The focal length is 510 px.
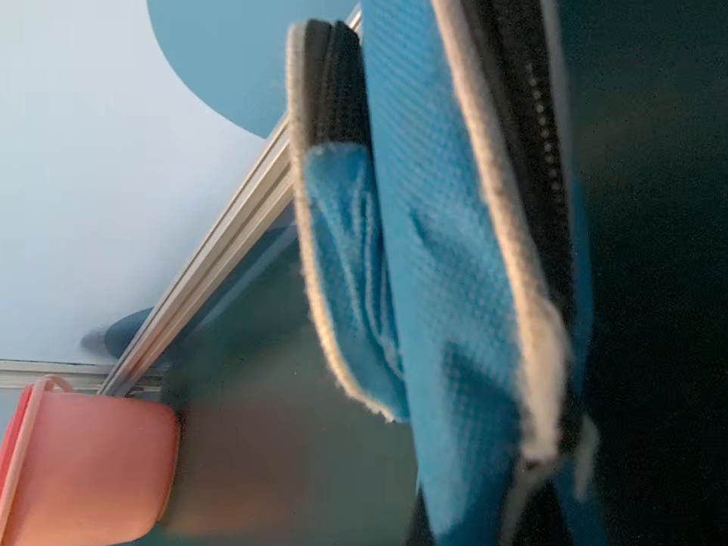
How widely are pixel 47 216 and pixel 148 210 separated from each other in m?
0.099

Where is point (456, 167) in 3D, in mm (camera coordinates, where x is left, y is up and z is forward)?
(-13, 14, 67)

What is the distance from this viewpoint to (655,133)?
0.594 feet

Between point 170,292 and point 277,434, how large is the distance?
0.262m

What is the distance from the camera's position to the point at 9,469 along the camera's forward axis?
0.718 metres

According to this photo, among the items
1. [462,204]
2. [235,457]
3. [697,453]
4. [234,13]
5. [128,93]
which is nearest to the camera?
[462,204]

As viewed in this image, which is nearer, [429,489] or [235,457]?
[429,489]

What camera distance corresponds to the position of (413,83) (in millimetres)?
71

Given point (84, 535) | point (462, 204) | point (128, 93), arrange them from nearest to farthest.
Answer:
point (462, 204) < point (128, 93) < point (84, 535)

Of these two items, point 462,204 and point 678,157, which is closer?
point 462,204

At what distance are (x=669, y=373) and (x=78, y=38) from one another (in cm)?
37.6

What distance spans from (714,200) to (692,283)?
2.8cm

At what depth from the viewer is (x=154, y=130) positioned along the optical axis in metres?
0.424

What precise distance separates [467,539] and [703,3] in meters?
0.198

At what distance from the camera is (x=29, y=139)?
45.0 cm

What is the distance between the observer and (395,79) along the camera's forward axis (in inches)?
2.90

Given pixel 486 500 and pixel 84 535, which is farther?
pixel 84 535

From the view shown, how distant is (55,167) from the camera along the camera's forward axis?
484 millimetres

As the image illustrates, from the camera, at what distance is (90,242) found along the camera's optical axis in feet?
1.999

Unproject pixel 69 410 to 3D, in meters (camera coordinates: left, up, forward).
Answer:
(0.377, -0.163, 0.782)

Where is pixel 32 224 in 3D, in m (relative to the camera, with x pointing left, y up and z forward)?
(0.322, 0.050, 0.575)

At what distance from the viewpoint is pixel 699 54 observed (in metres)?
0.167

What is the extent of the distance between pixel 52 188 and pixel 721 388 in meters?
0.549
